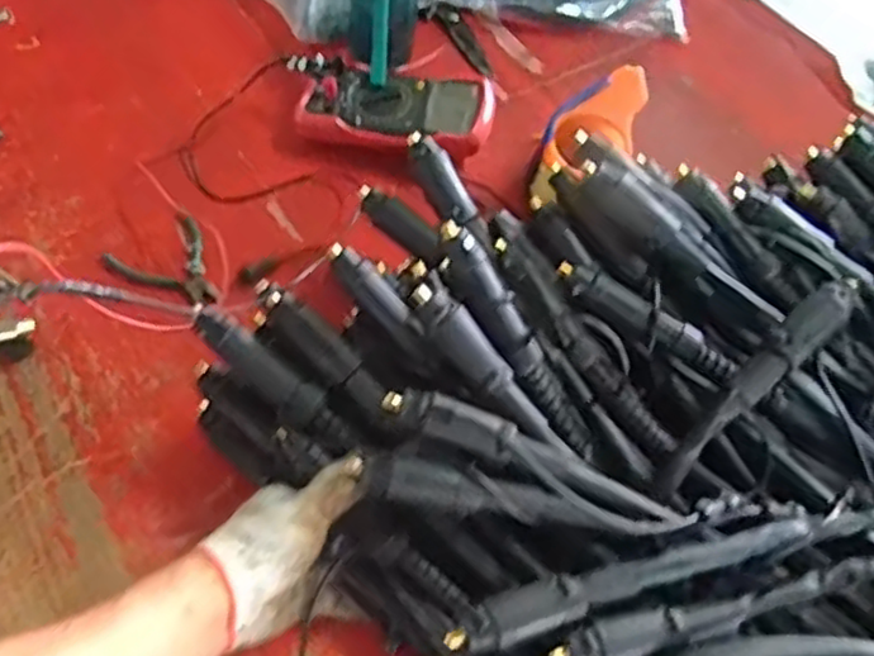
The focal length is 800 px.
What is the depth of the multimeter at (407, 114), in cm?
82.2
